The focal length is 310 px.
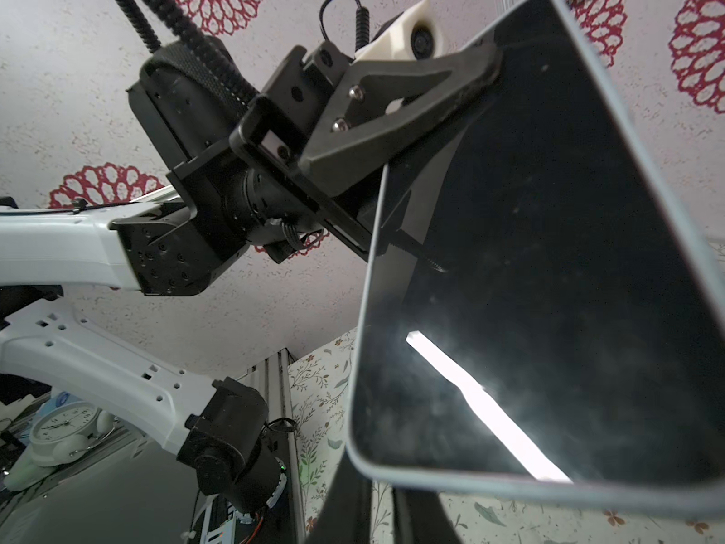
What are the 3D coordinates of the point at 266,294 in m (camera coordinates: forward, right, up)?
(0.664, -0.202, -0.044)

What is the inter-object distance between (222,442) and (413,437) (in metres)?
0.333

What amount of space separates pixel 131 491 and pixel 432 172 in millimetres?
678

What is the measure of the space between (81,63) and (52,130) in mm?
107

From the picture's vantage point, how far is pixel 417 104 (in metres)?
0.112

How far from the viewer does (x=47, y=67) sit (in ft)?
1.573

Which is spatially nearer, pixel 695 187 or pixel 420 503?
pixel 420 503

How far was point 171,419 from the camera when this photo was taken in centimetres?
32.8

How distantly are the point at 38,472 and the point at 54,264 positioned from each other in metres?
0.657

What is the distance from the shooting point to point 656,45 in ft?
1.468

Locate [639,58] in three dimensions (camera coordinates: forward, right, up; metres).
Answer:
(0.474, 0.470, 0.339)

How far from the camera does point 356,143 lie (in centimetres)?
12.0

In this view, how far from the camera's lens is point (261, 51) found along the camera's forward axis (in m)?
0.542

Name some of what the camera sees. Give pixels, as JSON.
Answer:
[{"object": "pale blue-grey phone case", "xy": [656, 499]}]

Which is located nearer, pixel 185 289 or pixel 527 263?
pixel 527 263

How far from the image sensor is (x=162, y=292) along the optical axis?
24.4 cm

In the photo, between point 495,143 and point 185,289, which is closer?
point 495,143

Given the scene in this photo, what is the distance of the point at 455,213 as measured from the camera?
0.084m
